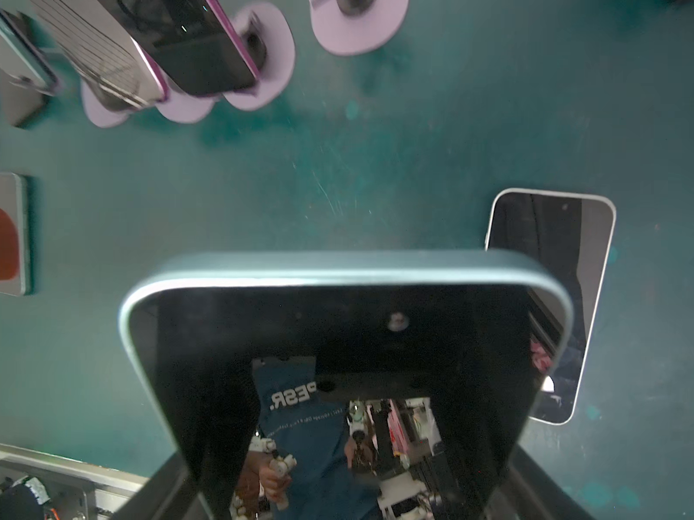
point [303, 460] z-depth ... 79 mm
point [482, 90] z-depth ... 208 mm
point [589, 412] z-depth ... 202 mm
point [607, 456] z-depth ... 202 mm
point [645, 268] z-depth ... 186 mm
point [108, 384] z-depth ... 354 mm
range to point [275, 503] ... 66 mm
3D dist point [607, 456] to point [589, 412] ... 30 mm
